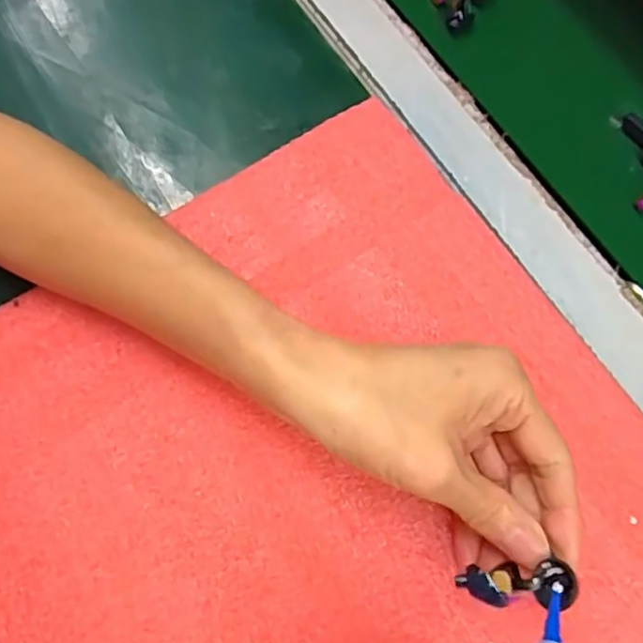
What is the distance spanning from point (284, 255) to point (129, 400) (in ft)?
0.314

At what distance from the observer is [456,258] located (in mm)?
292

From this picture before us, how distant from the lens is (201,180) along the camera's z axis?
331 millimetres

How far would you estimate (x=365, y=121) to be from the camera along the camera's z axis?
321 millimetres

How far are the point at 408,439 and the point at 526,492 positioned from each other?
0.211 ft

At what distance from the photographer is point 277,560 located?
254mm

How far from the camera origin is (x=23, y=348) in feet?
0.942

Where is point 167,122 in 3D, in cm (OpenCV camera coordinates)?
(-8.1, -10.5, 33.8)

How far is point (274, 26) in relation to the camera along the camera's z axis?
1.163 ft

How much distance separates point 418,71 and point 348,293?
137mm

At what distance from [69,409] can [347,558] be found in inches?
5.30

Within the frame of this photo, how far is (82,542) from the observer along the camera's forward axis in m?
0.258

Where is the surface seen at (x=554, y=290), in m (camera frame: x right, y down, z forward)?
(0.109, -0.014, 0.298)

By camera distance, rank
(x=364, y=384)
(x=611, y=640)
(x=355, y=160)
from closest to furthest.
(x=364, y=384) < (x=611, y=640) < (x=355, y=160)

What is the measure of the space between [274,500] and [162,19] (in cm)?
27.6

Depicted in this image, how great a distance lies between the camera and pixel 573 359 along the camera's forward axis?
276 millimetres

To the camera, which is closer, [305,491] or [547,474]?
[547,474]

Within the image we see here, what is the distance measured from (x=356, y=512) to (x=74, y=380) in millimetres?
136

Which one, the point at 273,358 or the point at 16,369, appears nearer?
the point at 273,358

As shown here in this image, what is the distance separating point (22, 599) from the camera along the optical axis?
9.86 inches

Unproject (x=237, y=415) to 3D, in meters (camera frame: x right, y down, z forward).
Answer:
(-0.036, 0.041, 0.275)

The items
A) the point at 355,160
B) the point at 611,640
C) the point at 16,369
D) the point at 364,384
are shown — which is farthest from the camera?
the point at 355,160

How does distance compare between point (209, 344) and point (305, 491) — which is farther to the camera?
point (305, 491)
